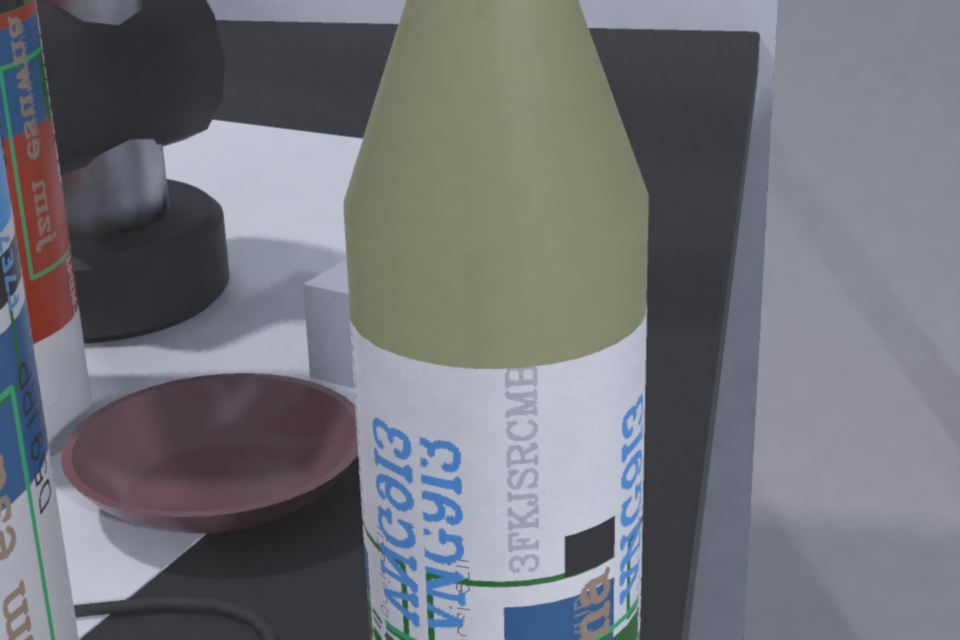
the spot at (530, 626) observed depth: 310 mm
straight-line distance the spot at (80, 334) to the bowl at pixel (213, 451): 63 mm
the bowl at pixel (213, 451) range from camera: 491 mm
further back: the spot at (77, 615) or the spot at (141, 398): The spot at (141, 398)
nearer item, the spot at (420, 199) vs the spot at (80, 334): The spot at (420, 199)
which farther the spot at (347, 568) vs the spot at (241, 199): The spot at (241, 199)
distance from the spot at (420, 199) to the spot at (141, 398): 242 mm
